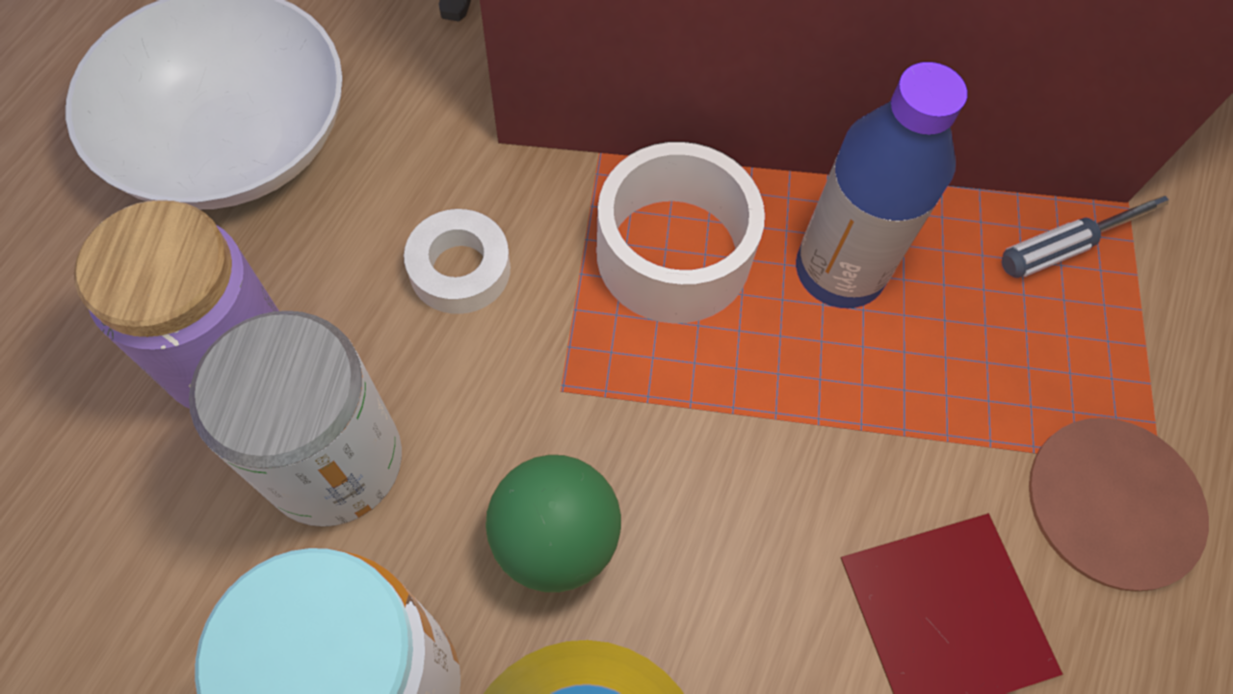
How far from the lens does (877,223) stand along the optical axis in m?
0.472

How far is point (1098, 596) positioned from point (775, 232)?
266 millimetres

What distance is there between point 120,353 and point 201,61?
0.199m

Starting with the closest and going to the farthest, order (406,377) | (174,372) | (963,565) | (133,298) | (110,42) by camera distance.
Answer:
(133,298)
(174,372)
(963,565)
(406,377)
(110,42)

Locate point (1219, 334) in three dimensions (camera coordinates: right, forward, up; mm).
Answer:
(358, 559, 7)

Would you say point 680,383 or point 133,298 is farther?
point 680,383

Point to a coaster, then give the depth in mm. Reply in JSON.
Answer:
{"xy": [1118, 504], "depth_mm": 508}

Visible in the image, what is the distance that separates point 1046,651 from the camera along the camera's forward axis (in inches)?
18.77

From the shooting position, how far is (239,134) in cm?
58.9

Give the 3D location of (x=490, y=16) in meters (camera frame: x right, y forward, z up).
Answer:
(-0.066, 0.497, 0.174)

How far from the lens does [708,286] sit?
51.2 centimetres

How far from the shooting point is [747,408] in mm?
528

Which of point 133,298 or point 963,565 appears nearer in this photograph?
point 133,298

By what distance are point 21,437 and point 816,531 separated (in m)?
0.430

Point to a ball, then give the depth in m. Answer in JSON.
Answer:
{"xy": [553, 523], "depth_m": 0.431}

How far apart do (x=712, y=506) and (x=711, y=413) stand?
0.175 feet

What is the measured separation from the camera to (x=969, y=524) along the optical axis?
0.503 meters

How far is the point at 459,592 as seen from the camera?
48.1 centimetres

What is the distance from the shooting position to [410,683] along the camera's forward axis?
0.345 meters
